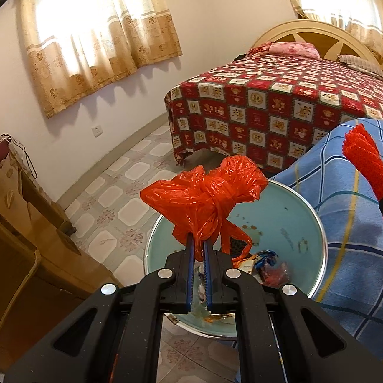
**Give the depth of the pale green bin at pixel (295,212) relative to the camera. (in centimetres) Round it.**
Maybe 23cm.

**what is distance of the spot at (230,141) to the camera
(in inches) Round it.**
I'd estimate 36in.

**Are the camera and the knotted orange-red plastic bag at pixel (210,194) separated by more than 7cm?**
yes

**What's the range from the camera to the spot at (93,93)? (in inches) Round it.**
It's roughly 47in from the lens.

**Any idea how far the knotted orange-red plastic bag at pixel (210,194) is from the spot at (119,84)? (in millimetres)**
1719mm or so.

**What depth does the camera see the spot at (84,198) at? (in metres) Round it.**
Roughly 1.34m.

